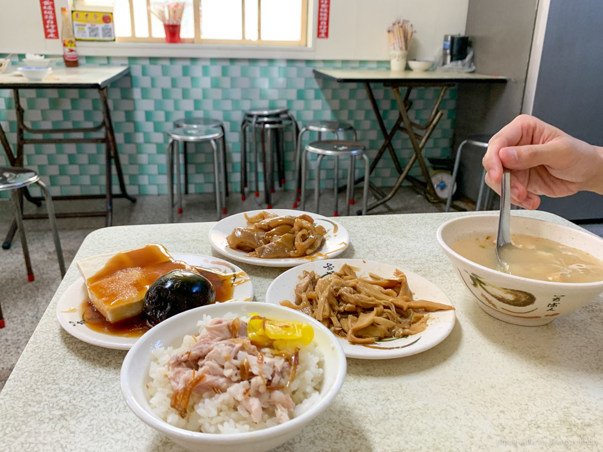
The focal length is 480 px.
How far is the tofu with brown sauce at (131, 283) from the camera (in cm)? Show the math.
Edge pixels: (89, 298), (190, 265)
Real size parallel to the image plane ≈ 19.2 cm
Size in pixels = sqrt((190 - 89)^2 + (298 - 265)^2) = 106 px
Depth = focal length * real size / size in pixels = 480 * 19.2 / 106 = 86.9 cm
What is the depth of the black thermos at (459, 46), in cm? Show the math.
Edge pixels: (459, 35), (459, 60)
Real size parallel to the image plane ≈ 20.0 cm
Size in pixels = 60 - 35 = 25 px
Depth = focal length * real size / size in pixels = 480 * 20.0 / 25 = 384.0 cm
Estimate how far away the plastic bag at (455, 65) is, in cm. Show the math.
Edge pixels: (434, 64), (473, 60)
Real size parallel to the image plane ≈ 32.0 cm
Size in pixels = sqrt((473 - 434)^2 + (64 - 60)^2) = 39 px
Depth = focal length * real size / size in pixels = 480 * 32.0 / 39 = 393.8 cm
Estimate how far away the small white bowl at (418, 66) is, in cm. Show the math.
Edge pixels: (407, 63), (432, 64)
Real size parallel to the image plane ≈ 19.8 cm
Size in pixels = sqrt((432 - 407)^2 + (64 - 63)^2) = 25 px
Depth = focal length * real size / size in pixels = 480 * 19.8 / 25 = 380.2 cm
